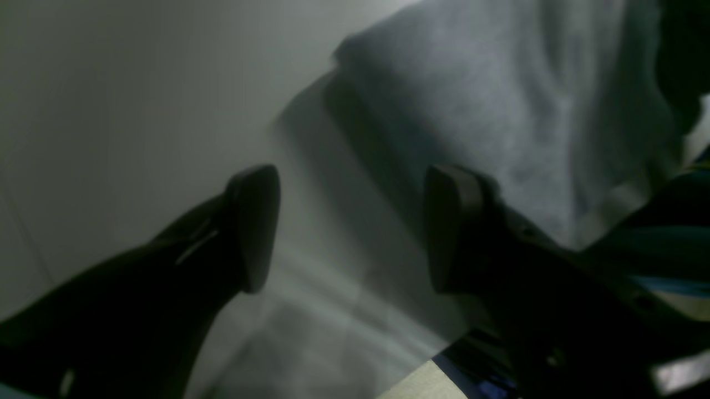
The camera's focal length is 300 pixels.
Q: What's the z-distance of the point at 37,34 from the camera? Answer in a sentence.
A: The point at 37,34 is at a depth of 10.8 cm.
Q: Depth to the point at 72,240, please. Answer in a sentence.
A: The estimated depth of the point at 72,240 from the camera is 11.1 cm.
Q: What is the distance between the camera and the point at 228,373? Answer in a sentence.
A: The point at 228,373 lies at roughly 12.9 cm from the camera.
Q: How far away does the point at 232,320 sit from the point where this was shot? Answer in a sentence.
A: Measured from the camera, the point at 232,320 is 13.0 cm away.
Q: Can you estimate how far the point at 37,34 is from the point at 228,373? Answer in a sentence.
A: The point at 228,373 and the point at 37,34 sit about 15.1 cm from each other.
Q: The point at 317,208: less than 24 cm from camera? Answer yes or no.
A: Yes.
